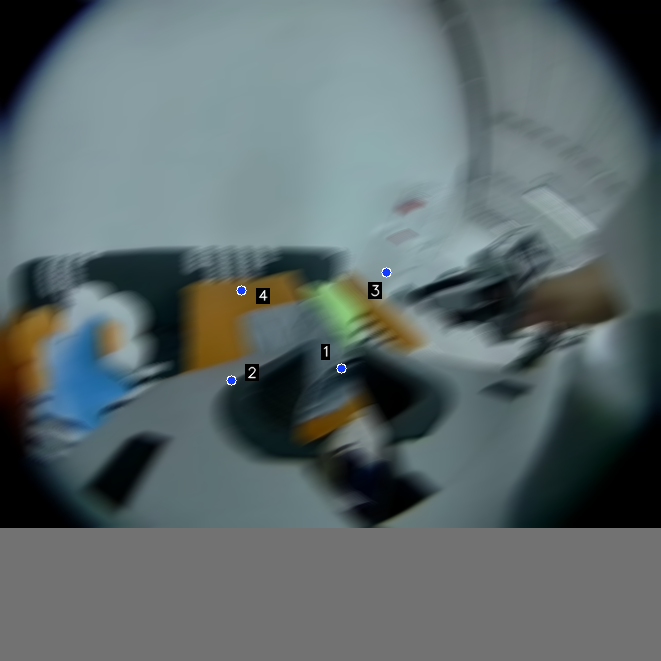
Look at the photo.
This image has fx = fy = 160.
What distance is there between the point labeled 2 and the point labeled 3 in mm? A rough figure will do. Roughly 1187mm.
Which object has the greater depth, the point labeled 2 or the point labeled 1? Looks like the point labeled 1.
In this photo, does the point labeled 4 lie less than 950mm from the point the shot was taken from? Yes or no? yes
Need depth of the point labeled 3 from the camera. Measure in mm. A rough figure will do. The depth is 1142mm.
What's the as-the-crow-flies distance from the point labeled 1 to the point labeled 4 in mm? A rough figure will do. That's roughly 349mm.
